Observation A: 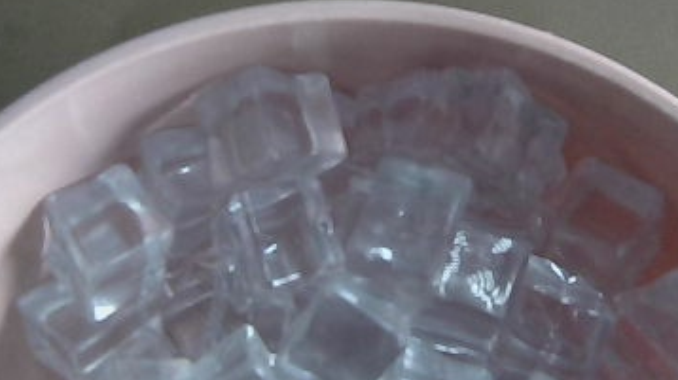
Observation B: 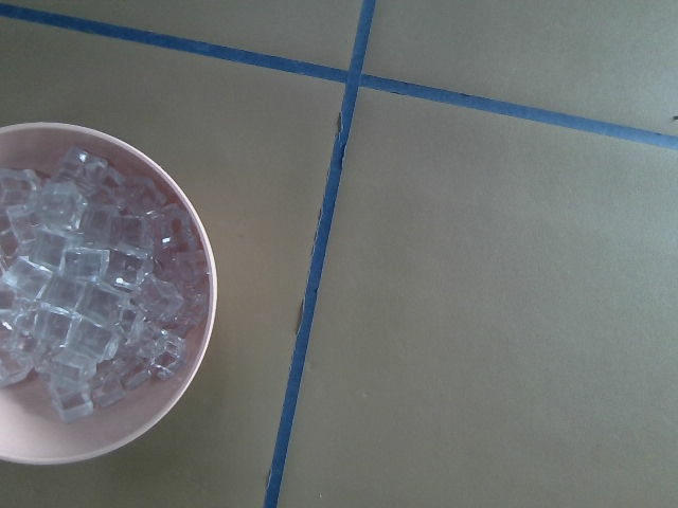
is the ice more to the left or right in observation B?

left

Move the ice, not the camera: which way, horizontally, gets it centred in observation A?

left

